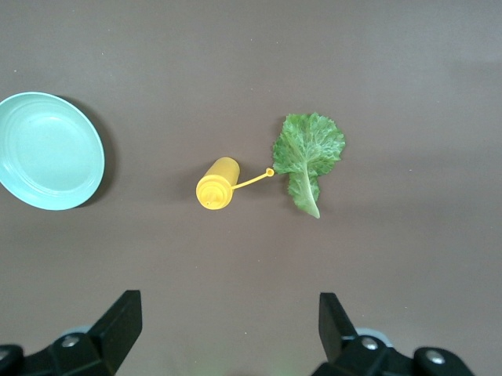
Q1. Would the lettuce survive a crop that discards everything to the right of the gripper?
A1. No.

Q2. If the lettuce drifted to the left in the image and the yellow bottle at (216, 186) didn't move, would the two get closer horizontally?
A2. Yes.

